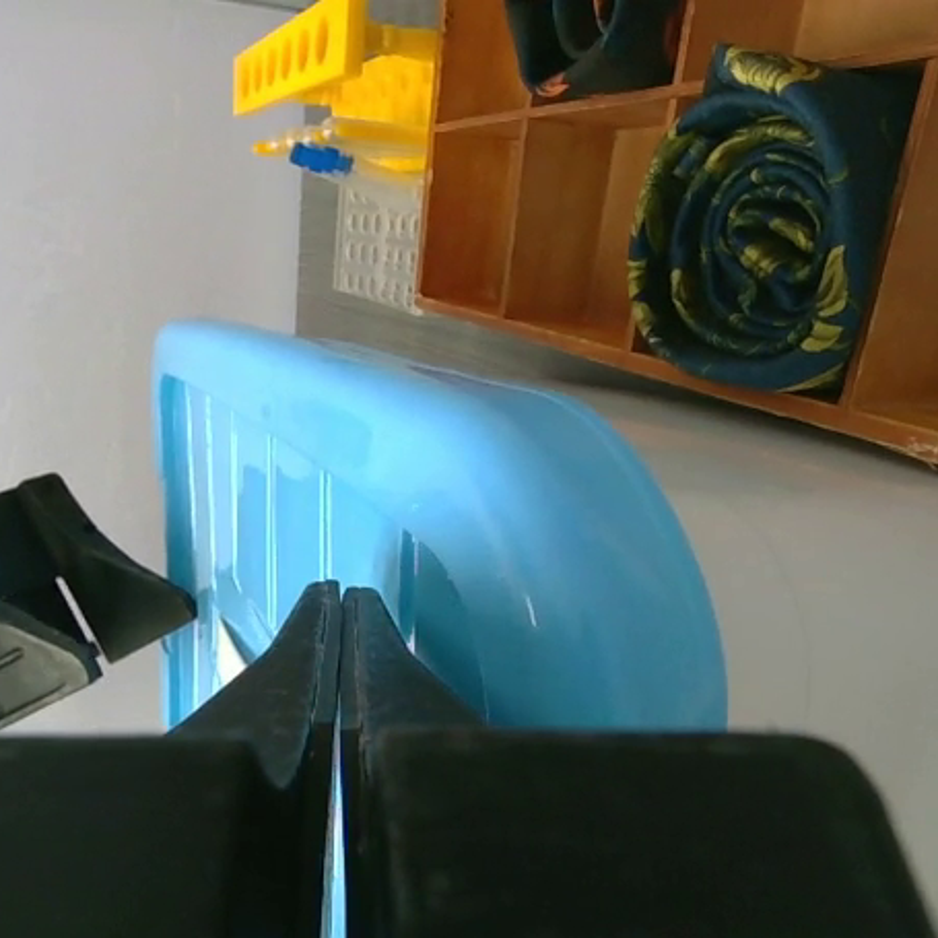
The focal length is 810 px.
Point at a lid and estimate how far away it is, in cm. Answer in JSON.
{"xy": [572, 537], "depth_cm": 9.9}
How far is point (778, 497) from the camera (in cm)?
15.7
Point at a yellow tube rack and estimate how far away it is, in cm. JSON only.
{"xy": [304, 58], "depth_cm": 43.2}
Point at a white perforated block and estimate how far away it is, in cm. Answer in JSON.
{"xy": [378, 240], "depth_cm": 51.2}
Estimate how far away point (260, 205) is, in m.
0.782
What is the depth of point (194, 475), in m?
0.327
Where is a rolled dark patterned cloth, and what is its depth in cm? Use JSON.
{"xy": [747, 196], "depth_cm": 23.7}
